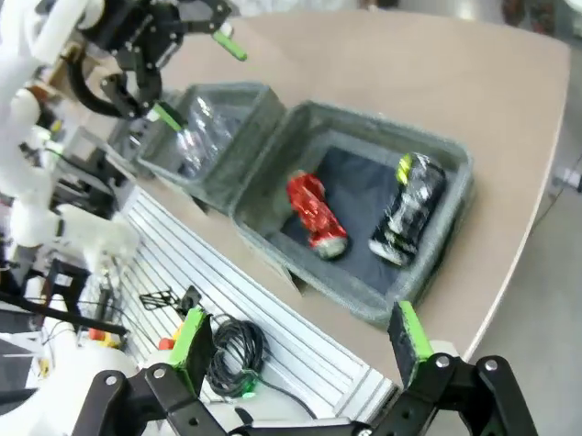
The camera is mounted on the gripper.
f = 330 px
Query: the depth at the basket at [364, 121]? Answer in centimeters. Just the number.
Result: 43.3
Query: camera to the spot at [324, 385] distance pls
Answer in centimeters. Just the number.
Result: 53.3
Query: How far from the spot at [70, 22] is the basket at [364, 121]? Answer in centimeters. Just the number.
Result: 36.8
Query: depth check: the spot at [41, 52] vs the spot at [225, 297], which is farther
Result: spot at [225, 297]
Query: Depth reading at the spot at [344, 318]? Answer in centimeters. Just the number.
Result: 42.4
